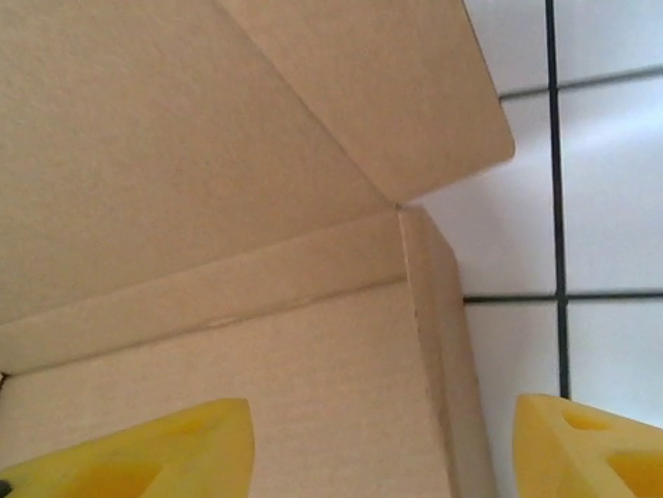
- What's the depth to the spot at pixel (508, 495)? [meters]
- I'd estimate 0.192m.
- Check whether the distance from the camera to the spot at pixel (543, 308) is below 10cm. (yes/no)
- No.
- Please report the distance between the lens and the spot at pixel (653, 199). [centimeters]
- 20.4cm or so.
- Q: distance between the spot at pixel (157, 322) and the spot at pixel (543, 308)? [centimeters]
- It's about 17.7cm.
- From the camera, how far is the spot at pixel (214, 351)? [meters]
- Approximately 0.274m.
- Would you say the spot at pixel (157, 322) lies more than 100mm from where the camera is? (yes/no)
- Yes.
